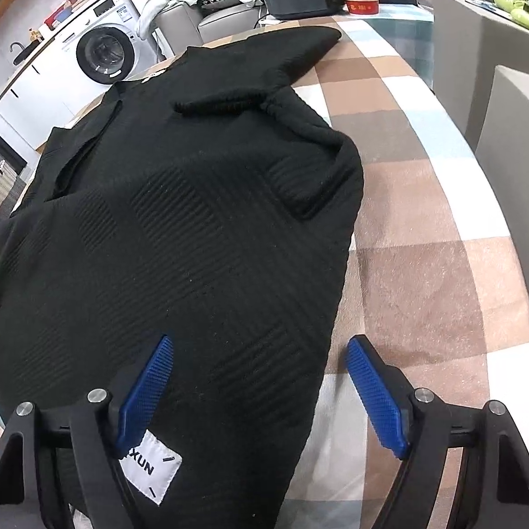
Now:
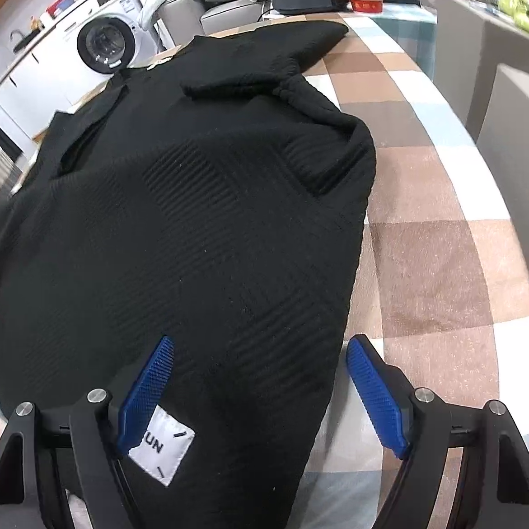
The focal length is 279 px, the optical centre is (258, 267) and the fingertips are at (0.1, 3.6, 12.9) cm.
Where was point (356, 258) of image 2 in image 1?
[339, 290]
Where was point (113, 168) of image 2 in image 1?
[103, 193]
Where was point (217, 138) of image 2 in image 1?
[201, 162]
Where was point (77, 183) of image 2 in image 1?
[70, 206]
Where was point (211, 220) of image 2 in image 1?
[195, 251]
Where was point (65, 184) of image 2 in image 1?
[59, 207]
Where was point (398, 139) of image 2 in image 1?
[391, 152]
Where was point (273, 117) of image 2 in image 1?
[260, 135]
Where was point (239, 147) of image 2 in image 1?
[223, 171]
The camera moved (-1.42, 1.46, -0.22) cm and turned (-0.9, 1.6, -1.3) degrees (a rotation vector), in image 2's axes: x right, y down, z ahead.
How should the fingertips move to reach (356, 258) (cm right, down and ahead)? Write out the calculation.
In image 1: (339, 290)
Lens distortion: small
Corrected for the turn = (339, 290) rotated by (0.9, -1.6, 1.3) degrees = (330, 287)
Disparity in y = 287 - 258 = 29 px
Pixels from centre = 287 - 267 = 20 px
Depth = (focal length * move down - pixels from centre * move ahead) / disparity = (279 * 1.46 - 20 * (-0.22)) / 29 = (407.34 - (-4.4)) / 29 = 411.74 / 29 = 14.2 cm
Right of the camera ≈ 5.2 cm
Down from the camera ≈ -0.4 cm
From the fingertips = (right, down, depth) - fingertips = (5.2, -0.4, 14.2) - (0.1, 3.6, 12.9) = (5.1, -4.0, 1.3) cm
Between the fingers? no
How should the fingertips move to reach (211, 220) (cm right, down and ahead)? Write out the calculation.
In image 1: (195, 251)
Lens distortion: small
Corrected for the turn = (195, 251) rotated by (0.9, -1.6, 1.3) degrees = (187, 245)
Disparity in y = 245 - 220 = 25 px
Pixels from centre = 245 - 267 = -22 px
Depth = (focal length * move down - pixels from centre * move ahead) / disparity = (279 * 1.46 - (-22) * (-0.22)) / 25 = (407.34 - 4.84) / 25 = 402.5 / 25 = 16.1 cm
Right of the camera = (x - centre x) * depth / focal length = (211 - 258) * 16.1 / 279 = -2.7 cm
Down from the camera = (y - centre y) * depth / focal length = (220 - 267) * 16.1 / 279 = -2.7 cm
From the fingertips = (right, down, depth) - fingertips = (-2.7, -2.7, 16.1) - (0.1, 3.6, 12.9) = (-2.8, -6.3, 3.2) cm
Between the fingers? no
